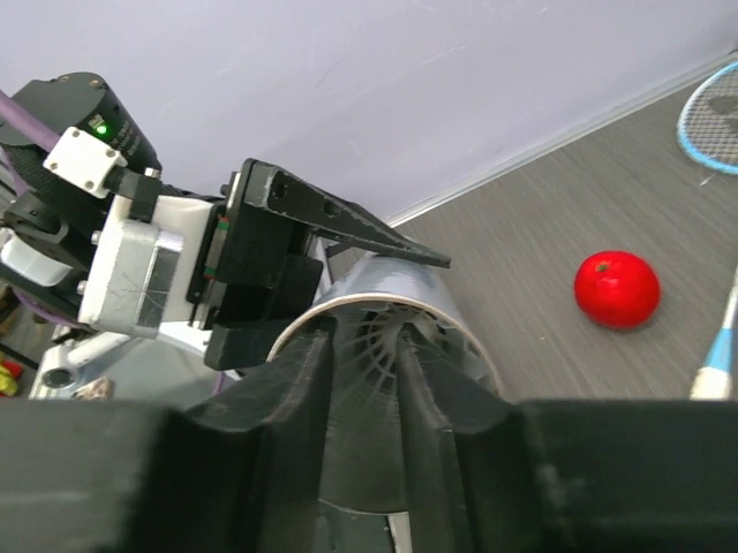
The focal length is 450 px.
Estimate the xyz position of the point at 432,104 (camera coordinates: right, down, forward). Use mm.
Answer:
(90, -248, 650)

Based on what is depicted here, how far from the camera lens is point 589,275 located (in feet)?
1.44

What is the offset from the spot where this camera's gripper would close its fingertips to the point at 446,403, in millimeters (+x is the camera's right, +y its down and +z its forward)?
(16, 5, -69)

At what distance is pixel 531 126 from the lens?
70.8 centimetres

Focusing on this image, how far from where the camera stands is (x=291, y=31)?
0.55m

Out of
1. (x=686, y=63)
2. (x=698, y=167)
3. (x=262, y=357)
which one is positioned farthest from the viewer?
(x=686, y=63)

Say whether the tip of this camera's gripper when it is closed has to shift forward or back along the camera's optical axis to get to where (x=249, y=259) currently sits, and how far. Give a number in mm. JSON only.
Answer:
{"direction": "forward", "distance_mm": 77}

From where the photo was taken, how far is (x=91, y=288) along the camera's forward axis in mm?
161

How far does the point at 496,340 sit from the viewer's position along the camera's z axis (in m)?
0.51

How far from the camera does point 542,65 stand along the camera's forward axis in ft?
2.10

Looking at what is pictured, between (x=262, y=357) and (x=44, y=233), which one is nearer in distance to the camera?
(x=262, y=357)

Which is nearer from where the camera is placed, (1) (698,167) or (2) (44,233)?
(2) (44,233)

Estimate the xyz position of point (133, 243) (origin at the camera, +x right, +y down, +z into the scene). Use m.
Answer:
(-0.084, -0.011, 0.158)

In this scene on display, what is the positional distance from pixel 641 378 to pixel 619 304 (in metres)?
0.07

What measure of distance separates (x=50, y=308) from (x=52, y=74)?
0.28 m

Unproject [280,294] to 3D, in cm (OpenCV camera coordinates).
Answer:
(-5.2, 1.1, 26.1)

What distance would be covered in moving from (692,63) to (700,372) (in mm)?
547

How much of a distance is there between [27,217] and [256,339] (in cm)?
17.3

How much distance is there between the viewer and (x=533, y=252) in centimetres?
56.0

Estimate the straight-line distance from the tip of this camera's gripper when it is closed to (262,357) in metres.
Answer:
0.10

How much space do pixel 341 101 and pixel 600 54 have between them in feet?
1.25

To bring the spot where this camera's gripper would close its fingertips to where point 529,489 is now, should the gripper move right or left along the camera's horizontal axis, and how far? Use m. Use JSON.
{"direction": "right", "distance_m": 0.016}

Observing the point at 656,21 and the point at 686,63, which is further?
the point at 686,63

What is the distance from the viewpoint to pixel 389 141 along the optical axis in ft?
2.22

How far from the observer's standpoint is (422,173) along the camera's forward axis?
2.395ft

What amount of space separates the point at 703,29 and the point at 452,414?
838 mm

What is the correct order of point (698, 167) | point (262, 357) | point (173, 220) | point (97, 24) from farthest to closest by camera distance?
point (698, 167) > point (97, 24) > point (262, 357) > point (173, 220)
